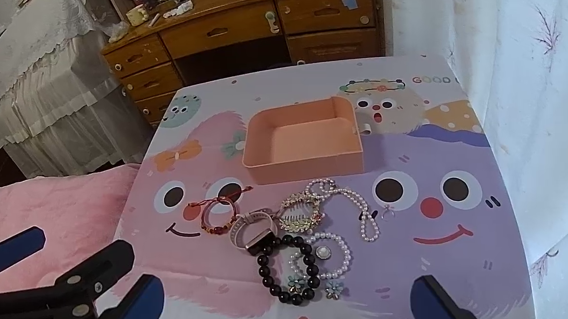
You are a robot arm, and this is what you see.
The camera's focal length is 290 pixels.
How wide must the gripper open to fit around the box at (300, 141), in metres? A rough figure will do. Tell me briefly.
The box at (300, 141) has a width of 0.19 m.

